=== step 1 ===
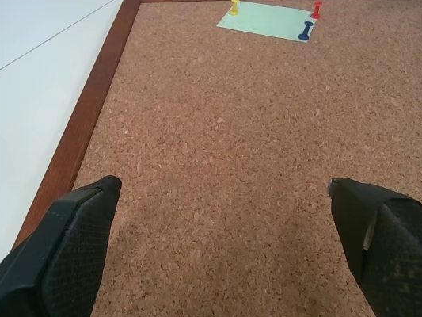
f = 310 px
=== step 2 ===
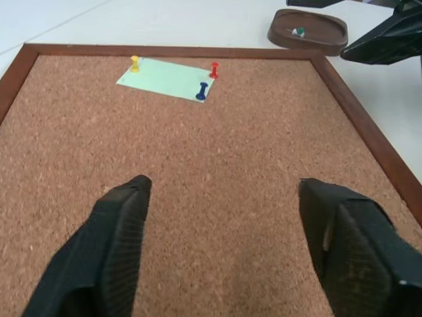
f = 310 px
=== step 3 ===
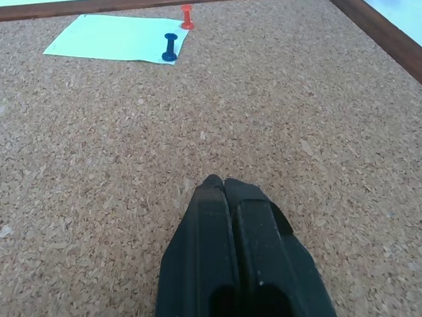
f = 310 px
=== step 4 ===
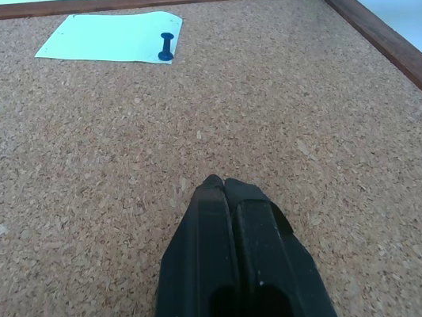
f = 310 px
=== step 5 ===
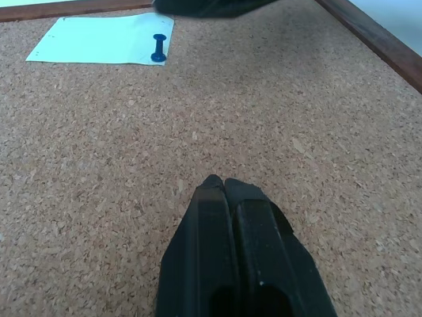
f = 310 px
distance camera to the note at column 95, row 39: 18 centimeters
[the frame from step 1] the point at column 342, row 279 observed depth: 13 centimeters
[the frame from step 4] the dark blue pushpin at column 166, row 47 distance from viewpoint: 17 centimeters
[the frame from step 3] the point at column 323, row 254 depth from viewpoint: 9 centimeters
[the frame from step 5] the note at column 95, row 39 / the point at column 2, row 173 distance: 10 centimeters
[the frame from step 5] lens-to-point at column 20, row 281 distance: 9 centimeters
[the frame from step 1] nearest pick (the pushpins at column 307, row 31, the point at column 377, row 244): The point at column 377, row 244
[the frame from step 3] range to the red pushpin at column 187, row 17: 19 centimeters
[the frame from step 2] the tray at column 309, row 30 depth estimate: 38 centimeters
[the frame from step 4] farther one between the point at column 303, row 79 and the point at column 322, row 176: The point at column 303, row 79
